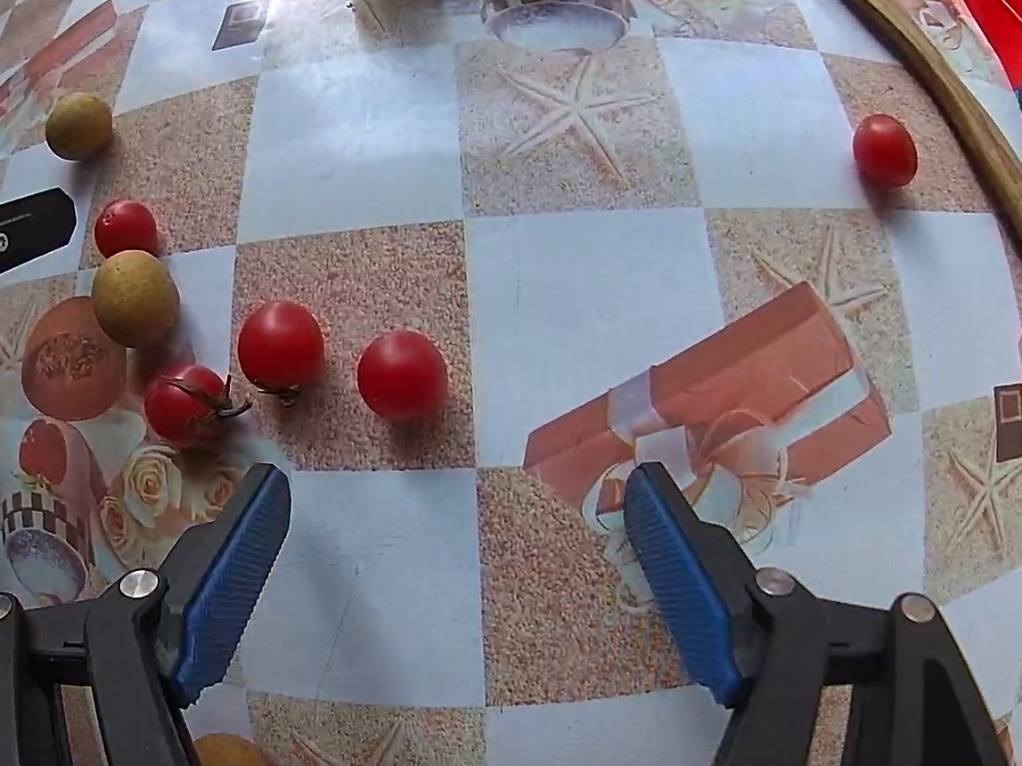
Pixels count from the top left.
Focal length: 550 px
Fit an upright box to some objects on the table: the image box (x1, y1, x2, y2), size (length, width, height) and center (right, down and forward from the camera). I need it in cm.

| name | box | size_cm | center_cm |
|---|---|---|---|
| red cherry tomato | [143, 364, 249, 447] | [2.2, 2.0, 2.0] | [-7.9, 0.8, 12.2] |
| red cherry tomato | [236, 301, 324, 395] | [2.1, 2.0, 1.7] | [-5.4, -0.7, 12.6] |
| brown round fruit | [91, 249, 179, 348] | [2.3, 2.3, 2.4] | [-10.0, -2.0, 12.4] |

